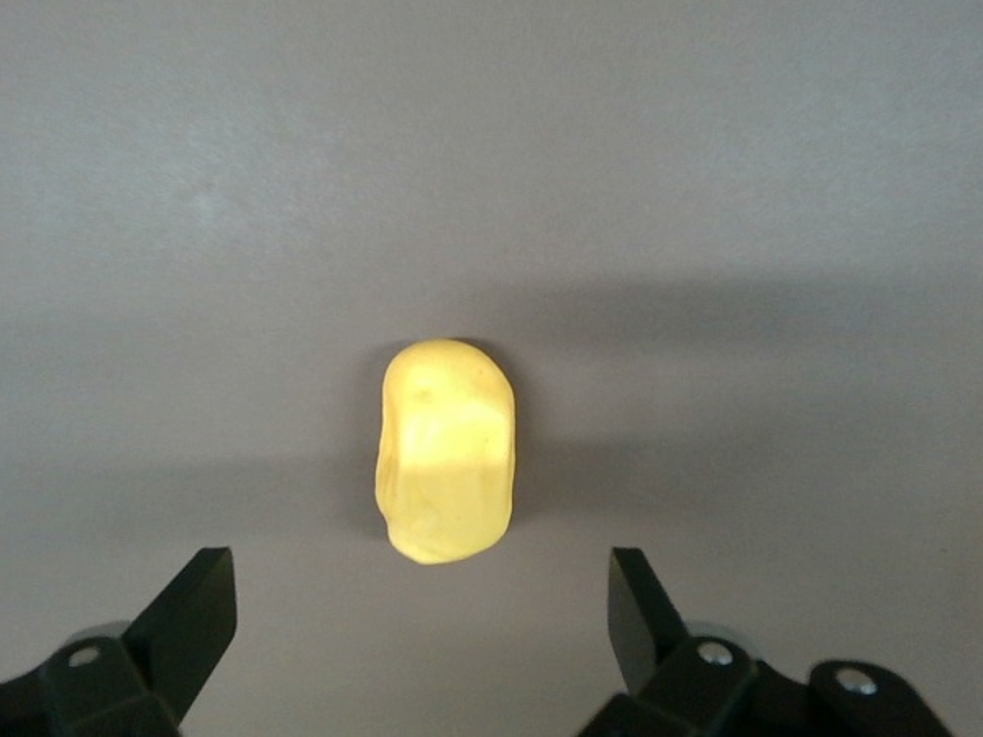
Prompt: On the wrist camera, does the arm need to shift up or down to be pointed dead at the pale yellow potato?
A: down
B: up
Response: B

Prompt: How far is the pale yellow potato displaced sideways from the gripper fingers?
Response: right: 0.5 cm

Prompt: From the fingertips, how far forward (along the gripper axis) is the pale yellow potato?
A: 3.6 cm
B: 14.0 cm
C: 7.1 cm
Response: C

